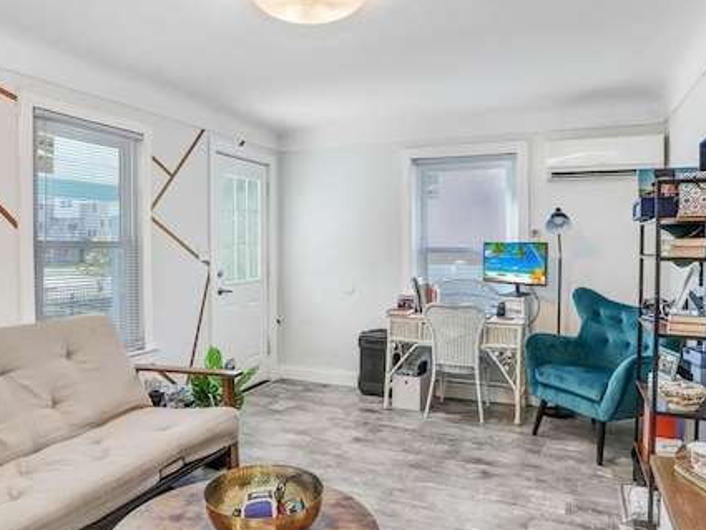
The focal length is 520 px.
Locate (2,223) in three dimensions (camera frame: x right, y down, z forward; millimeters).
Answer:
(-1730, -207, 2526)

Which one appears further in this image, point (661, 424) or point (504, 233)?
point (504, 233)

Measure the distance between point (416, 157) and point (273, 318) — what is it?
78.3 inches

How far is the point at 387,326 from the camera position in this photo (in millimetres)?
4335

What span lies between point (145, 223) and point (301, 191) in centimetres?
185

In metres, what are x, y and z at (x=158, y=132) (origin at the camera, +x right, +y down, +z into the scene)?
(-1.33, -0.91, 3.50)

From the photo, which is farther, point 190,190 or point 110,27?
point 190,190

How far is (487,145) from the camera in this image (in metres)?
4.28

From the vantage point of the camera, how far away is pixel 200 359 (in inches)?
155

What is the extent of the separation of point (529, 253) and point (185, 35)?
2821 millimetres

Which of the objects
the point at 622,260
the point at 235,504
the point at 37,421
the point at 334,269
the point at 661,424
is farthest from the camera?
the point at 334,269

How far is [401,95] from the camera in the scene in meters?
3.72

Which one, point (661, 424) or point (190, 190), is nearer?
point (661, 424)

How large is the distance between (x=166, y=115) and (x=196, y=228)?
0.84m

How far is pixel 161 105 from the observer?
3.50 metres

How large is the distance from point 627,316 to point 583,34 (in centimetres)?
179

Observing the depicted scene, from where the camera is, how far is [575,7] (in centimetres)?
231

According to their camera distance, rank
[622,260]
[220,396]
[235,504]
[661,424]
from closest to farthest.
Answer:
[235,504] < [661,424] < [220,396] < [622,260]

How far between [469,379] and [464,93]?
227 cm

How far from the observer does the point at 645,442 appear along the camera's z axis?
2766 millimetres

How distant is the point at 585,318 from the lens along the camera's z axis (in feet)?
12.0

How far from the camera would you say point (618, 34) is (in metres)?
2.63

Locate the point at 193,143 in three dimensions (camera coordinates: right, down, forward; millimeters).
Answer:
(-1190, -907, 3829)
